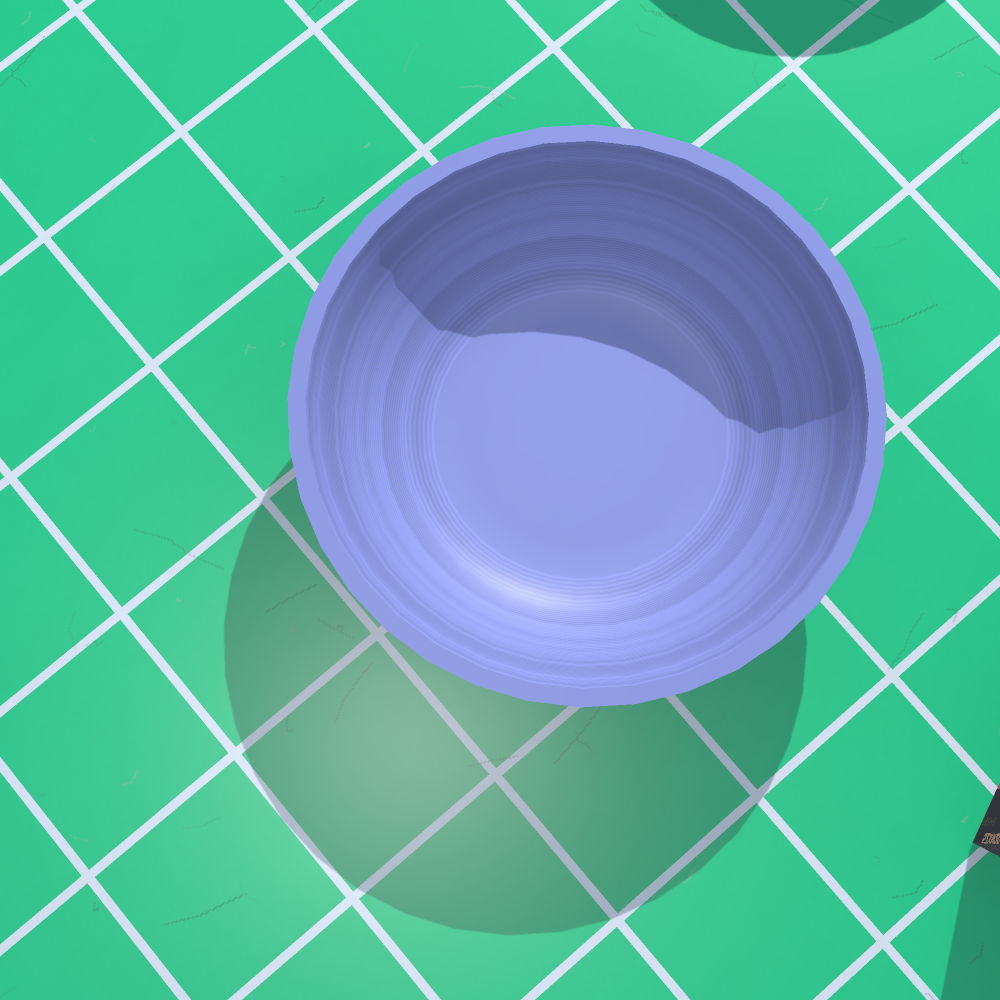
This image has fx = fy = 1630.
(1) For a 7.4 inches opening, is the bowl narrow enough? Answer in JSON.
Solution: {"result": true}
(2) I want to know how far the bowl is from the camera. I need it in inches. Answer in JSON.
Solution: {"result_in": 11.5}
